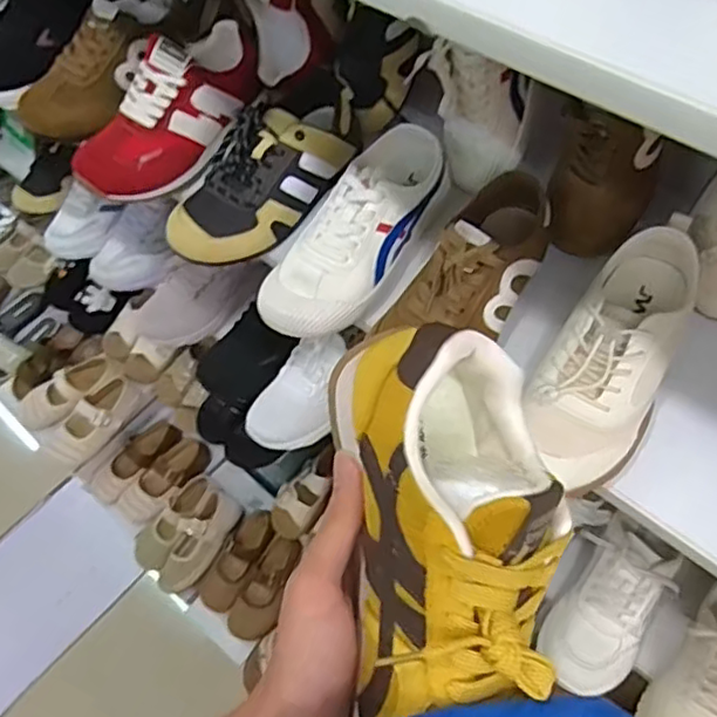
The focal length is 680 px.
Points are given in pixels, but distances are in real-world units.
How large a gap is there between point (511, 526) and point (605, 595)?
1.820 feet

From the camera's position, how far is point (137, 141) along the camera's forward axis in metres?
0.702

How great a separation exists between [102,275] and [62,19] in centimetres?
39.1

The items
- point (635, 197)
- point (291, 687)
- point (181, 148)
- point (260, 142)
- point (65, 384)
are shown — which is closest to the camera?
point (291, 687)

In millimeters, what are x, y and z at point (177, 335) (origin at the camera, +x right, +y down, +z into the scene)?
(-282, -36, 1060)

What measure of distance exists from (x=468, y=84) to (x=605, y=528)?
1.667 ft

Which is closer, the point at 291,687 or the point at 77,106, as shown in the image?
the point at 291,687

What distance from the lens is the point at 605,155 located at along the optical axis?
55.6 cm

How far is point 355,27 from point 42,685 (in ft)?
5.268

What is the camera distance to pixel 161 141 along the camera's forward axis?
27.88 inches

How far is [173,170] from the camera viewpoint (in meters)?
0.731

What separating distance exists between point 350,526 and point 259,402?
63.6cm

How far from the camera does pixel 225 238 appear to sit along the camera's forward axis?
25.66 inches

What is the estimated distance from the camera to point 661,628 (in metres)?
0.781

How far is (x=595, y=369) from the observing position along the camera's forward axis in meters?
0.510

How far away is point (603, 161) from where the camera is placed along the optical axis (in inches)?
22.04

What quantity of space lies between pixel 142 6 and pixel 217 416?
0.842 m

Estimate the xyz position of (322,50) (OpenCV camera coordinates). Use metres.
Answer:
(-0.038, -0.324, 0.718)

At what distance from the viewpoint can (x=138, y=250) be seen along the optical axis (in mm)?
1093

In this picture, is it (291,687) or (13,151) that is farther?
(13,151)

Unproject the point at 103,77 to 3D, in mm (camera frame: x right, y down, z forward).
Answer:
(-288, -317, 769)

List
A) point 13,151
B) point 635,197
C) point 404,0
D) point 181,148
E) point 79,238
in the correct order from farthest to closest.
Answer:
point 13,151 > point 79,238 > point 181,148 > point 635,197 > point 404,0

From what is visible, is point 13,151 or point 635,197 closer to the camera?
point 635,197
